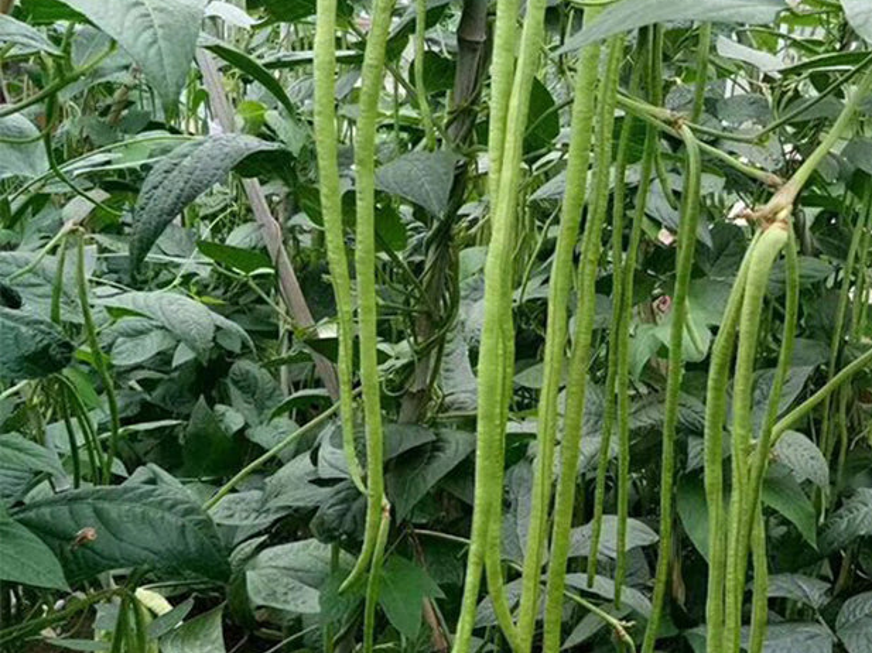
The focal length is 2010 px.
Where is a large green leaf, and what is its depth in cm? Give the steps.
Pixel: (679, 12)
Opposite edges: (568, 40), (778, 0)
Apparent span = √((778 - 568)² + (40 - 0)²) = 214 px
Real span ≈ 10.9 cm
Distance from the camera = focal length · real span / apparent span = 2010 · 10.9 / 214 = 102.4 cm
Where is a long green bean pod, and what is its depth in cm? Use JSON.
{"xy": [574, 373], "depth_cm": 106.8}
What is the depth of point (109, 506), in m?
1.35
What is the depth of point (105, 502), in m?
1.35
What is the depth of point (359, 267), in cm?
100.4
